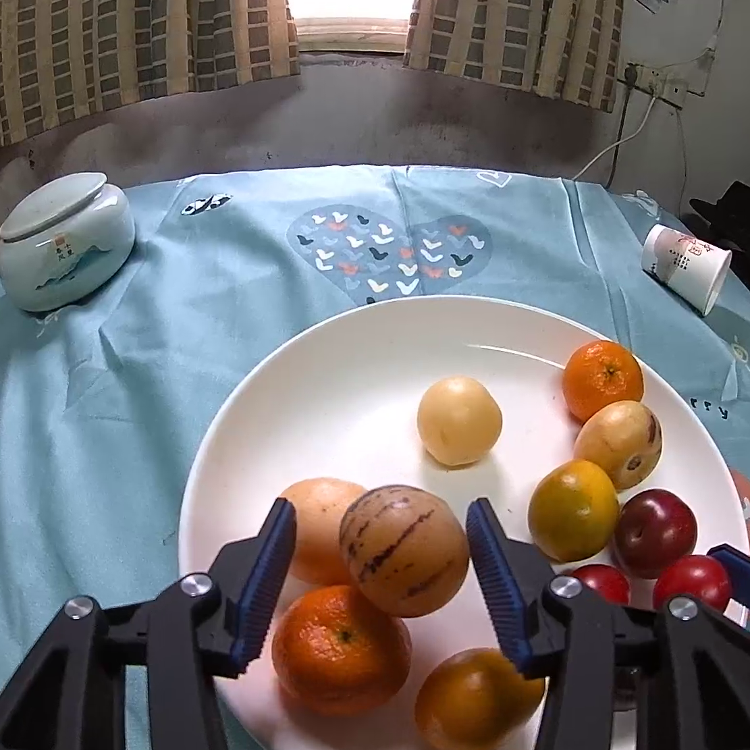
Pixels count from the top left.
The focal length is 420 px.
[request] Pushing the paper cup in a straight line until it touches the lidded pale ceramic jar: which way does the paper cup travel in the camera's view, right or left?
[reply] left
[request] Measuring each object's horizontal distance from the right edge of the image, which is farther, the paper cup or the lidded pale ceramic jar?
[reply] the lidded pale ceramic jar
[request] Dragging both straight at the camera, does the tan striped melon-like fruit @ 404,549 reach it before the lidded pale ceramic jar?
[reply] yes
